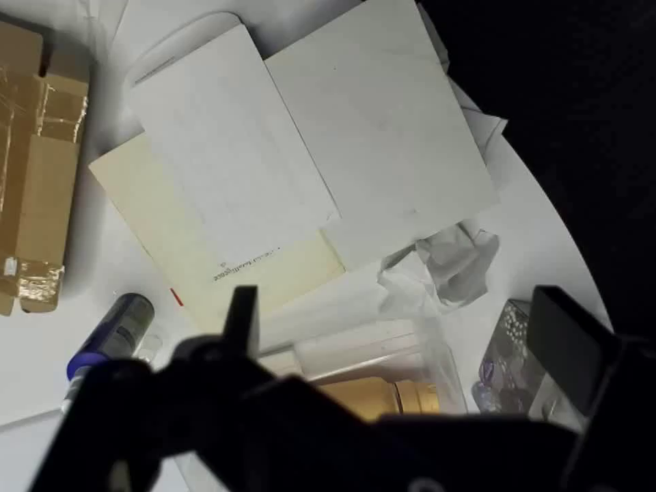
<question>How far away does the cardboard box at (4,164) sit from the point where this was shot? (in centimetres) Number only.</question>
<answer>49.0</answer>
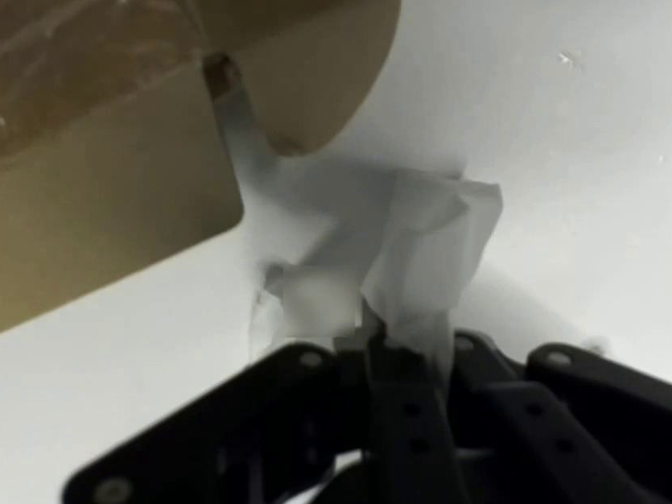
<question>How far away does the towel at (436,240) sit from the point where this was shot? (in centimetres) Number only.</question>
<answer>13.7</answer>
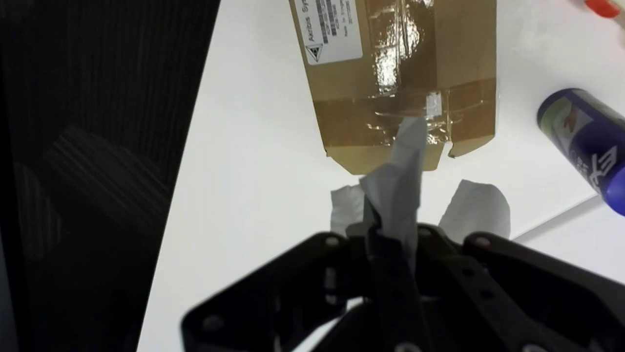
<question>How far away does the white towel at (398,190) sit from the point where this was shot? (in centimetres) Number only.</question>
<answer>13.5</answer>
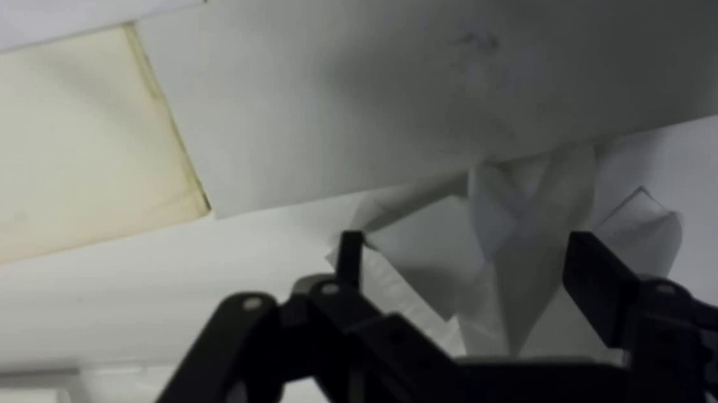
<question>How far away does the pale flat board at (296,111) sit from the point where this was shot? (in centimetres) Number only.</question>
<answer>13.6</answer>
